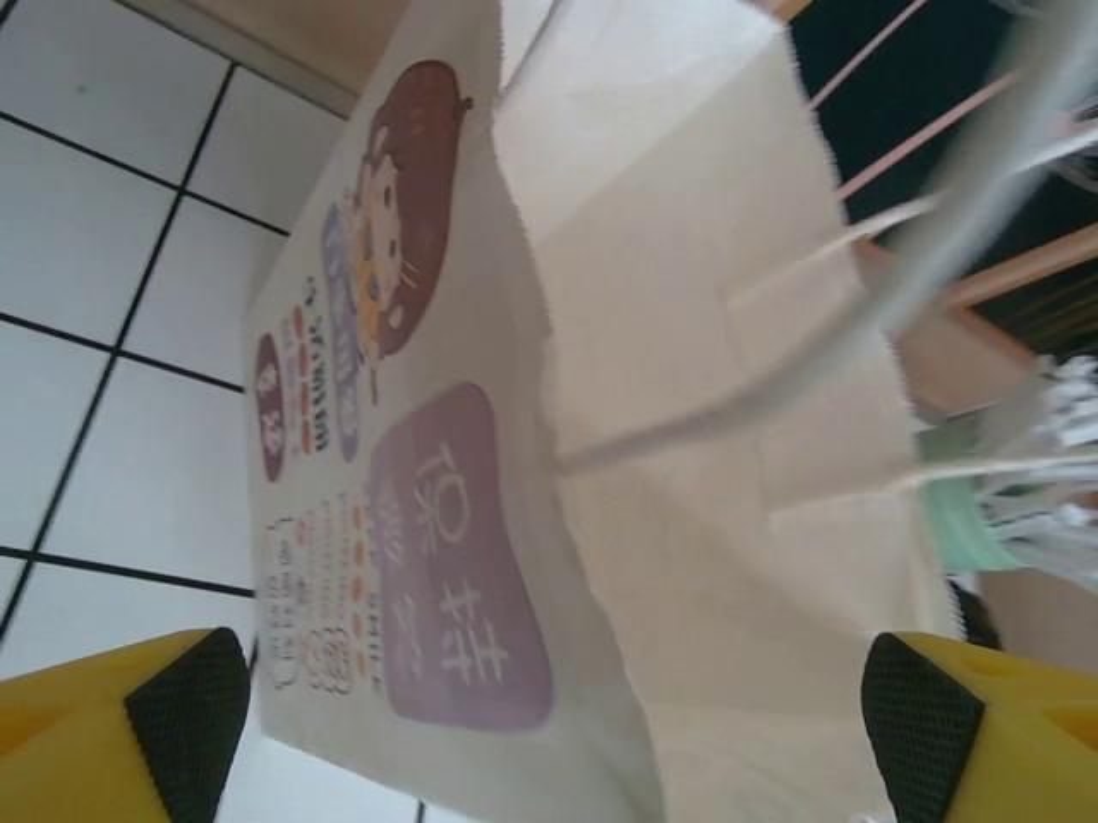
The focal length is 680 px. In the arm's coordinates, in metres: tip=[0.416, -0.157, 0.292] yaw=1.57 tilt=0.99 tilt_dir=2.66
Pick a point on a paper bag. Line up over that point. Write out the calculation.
Paper bag: at (508, 638)
Going straight down, the gripper lands at: (198, 672)
Gap right in the image: about 0.015 m
Gap up in the image: about 0.005 m
Image right, in the arm's axes = (cos(yaw), sin(yaw)) = (cos(1.57), sin(1.57)) = (0.001, 1.000)
Image up, in the arm's axes = (-sin(yaw), cos(yaw)) = (-1.000, 0.001)
Move = gap right * image right + gap up * image up = 0.015 * (0.001, 1.000) + 0.005 * (-1.000, 0.001) = (-0.005, 0.015) m
Goal = tip + move = (0.416, -0.157) + (-0.005, 0.015) = (0.411, -0.142) m
Distance to move = sqrt((-0.005)^2 + 0.015^2) = 0.016 m
Lined up before moving (within 0.02 m)? 0.016 < 0.02, so yes
